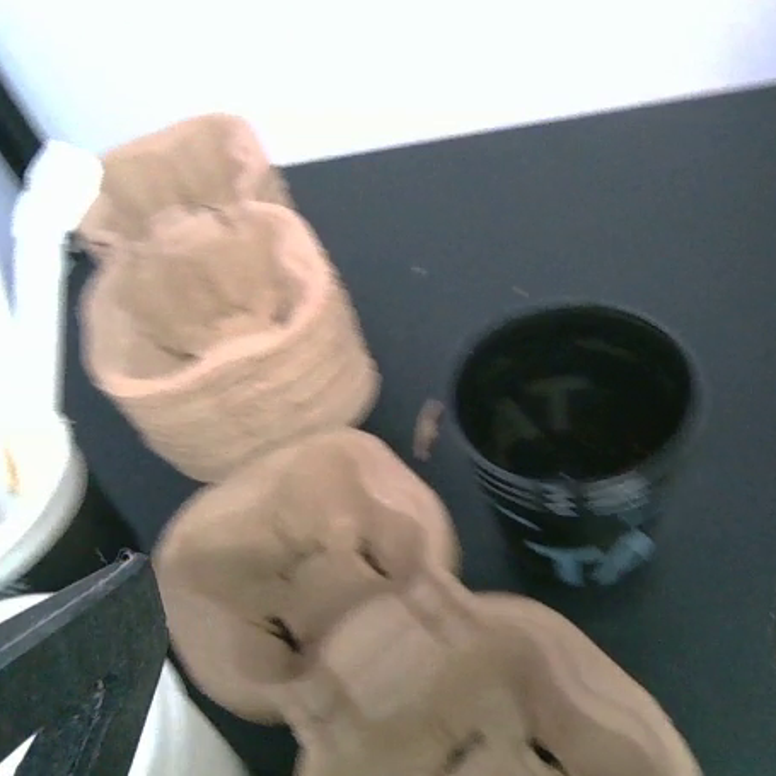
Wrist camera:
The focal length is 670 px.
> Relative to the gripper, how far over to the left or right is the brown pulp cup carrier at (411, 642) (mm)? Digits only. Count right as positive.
-19
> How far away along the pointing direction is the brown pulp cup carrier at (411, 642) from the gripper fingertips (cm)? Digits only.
8.9
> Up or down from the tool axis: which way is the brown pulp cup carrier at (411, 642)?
down
